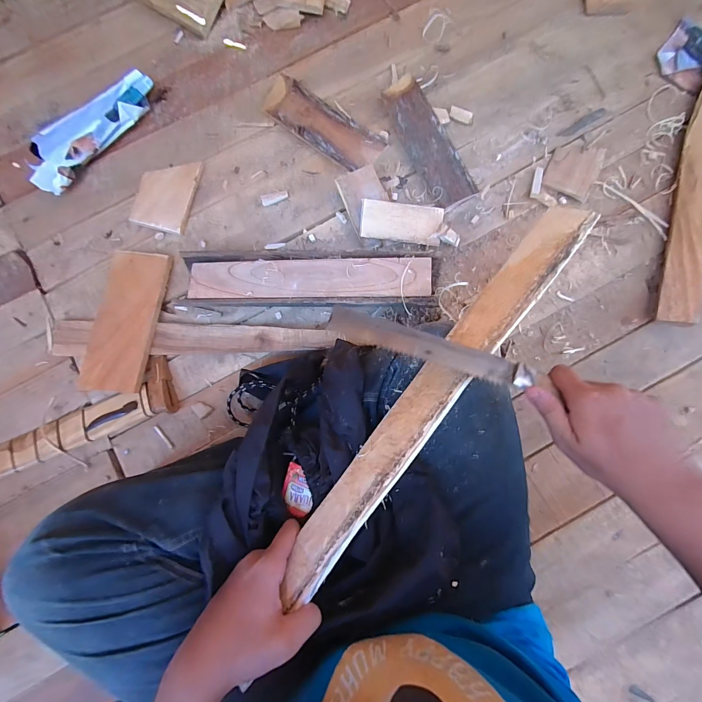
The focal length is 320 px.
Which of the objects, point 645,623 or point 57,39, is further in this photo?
point 57,39

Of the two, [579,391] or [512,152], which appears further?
[512,152]

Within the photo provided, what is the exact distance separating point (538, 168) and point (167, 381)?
2.449 ft

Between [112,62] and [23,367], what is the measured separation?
605mm

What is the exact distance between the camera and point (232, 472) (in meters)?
0.34

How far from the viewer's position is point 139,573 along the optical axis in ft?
1.01

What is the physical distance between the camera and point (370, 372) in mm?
381

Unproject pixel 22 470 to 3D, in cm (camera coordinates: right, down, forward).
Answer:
(-54.8, 20.0, 53.3)

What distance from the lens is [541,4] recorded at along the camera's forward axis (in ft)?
2.08

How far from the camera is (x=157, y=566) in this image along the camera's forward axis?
0.32 m

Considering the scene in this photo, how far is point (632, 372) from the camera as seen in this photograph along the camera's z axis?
0.53m

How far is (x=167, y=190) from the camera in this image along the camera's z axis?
1.876 ft

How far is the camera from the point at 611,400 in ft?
0.86

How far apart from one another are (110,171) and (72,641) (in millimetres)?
696

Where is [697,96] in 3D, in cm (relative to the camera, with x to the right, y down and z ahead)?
(63.4, -46.6, 58.5)

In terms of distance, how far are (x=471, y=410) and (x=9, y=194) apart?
2.821 feet

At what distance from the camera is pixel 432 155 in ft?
1.85

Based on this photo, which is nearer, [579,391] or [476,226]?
[579,391]

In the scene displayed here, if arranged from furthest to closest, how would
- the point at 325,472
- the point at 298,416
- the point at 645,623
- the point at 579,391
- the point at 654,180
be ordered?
the point at 654,180, the point at 645,623, the point at 298,416, the point at 325,472, the point at 579,391

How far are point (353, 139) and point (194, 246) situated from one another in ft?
1.13

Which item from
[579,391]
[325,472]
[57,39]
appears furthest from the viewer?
[57,39]

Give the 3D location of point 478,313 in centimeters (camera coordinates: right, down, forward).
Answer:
(13.9, -4.1, 34.9)

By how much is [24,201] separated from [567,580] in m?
1.12
